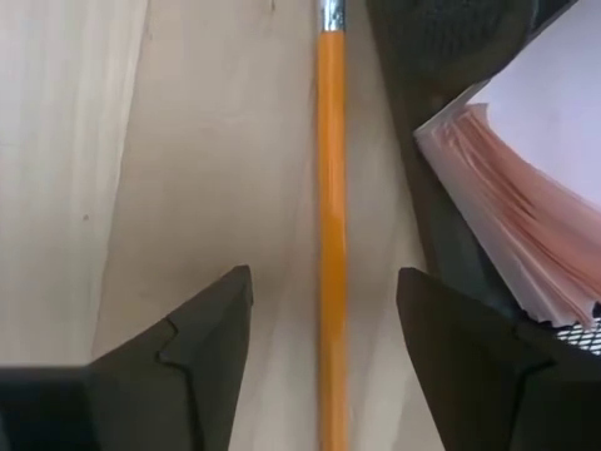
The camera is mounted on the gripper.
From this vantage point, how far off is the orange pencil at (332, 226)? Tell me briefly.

Roughly 114 mm from the viewpoint.

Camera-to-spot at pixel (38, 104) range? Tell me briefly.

Roughly 92 mm from the viewpoint.

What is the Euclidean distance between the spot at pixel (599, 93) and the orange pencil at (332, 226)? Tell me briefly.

The distance is about 85 mm.

